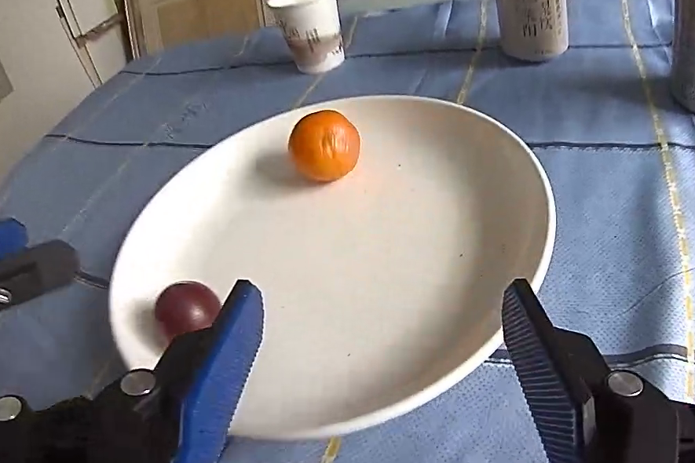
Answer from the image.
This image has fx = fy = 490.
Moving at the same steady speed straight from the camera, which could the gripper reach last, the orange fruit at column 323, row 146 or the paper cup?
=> the paper cup
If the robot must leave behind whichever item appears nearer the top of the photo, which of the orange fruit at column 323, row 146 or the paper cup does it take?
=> the orange fruit
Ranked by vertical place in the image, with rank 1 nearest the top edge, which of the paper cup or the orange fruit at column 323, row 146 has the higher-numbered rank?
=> the orange fruit
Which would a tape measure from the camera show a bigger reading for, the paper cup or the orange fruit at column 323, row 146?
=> the paper cup
